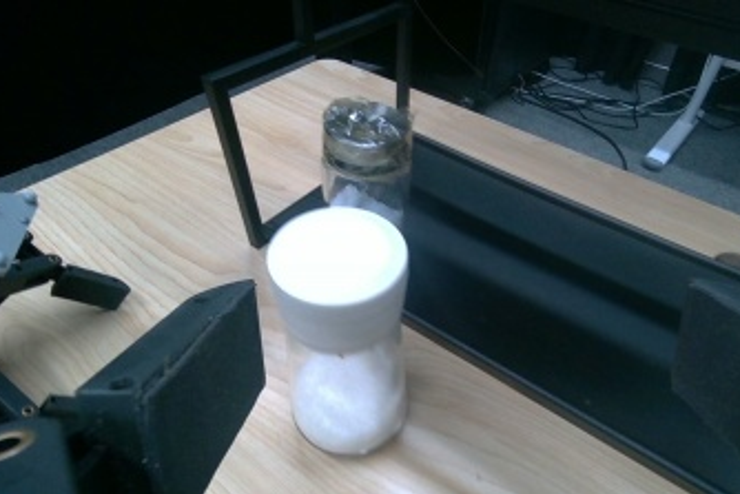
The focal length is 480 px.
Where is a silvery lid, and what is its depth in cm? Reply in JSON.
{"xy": [364, 122], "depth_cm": 28.5}
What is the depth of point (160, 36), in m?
1.435
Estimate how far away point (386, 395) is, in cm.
23.9
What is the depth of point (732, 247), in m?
0.426
